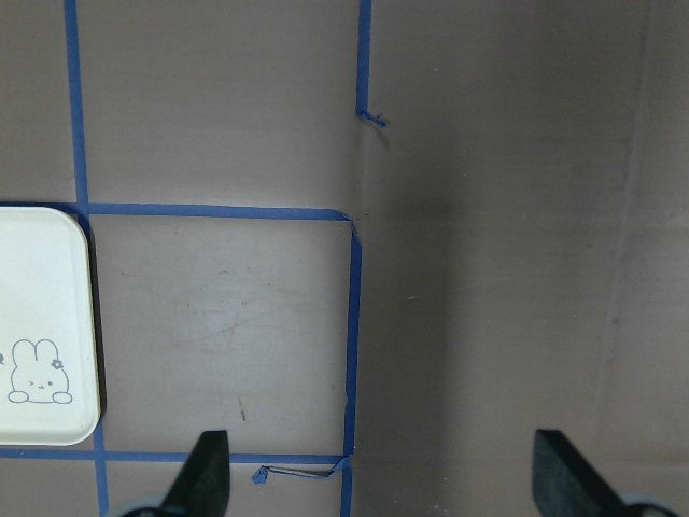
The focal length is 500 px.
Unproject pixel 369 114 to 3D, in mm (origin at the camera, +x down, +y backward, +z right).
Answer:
(-122, -423, 18)

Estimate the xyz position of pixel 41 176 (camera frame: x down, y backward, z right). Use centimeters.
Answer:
(-7.0, -42.7, -26.4)

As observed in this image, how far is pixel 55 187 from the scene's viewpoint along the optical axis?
1.407ft

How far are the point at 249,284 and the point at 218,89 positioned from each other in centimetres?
16.9

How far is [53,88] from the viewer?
413 millimetres

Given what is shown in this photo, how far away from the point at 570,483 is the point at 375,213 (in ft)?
1.093

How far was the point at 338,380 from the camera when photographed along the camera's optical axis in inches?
18.51

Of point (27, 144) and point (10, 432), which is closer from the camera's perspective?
point (27, 144)

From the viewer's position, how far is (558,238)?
448mm

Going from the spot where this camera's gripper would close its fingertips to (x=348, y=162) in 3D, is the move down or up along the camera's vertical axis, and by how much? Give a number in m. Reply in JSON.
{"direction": "up", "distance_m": 0.141}

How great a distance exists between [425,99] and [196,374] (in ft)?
1.058

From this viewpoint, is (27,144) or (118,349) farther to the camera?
(118,349)

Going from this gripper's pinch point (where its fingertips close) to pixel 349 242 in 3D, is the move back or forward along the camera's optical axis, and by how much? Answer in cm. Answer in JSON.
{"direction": "forward", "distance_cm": 28.4}

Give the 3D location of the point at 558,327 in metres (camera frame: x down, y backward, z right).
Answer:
(0.066, -0.465, 0.195)

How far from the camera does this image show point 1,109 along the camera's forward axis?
41.5cm

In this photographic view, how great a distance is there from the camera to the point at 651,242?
452 millimetres

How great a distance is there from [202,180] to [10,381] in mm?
264

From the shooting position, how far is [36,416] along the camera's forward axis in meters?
0.469

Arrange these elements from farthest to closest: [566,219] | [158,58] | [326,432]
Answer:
[326,432], [566,219], [158,58]

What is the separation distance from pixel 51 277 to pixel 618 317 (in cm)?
51.9

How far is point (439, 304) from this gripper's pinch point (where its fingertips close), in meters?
0.306

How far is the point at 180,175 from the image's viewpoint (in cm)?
42.9

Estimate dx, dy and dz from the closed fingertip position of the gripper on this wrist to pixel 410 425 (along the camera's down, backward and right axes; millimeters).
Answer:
(104, -321, 48)

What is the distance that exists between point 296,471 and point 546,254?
31.5 cm

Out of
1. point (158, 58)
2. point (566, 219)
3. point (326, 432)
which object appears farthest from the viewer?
point (326, 432)

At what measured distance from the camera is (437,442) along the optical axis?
485 millimetres

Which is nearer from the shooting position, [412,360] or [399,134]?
[399,134]
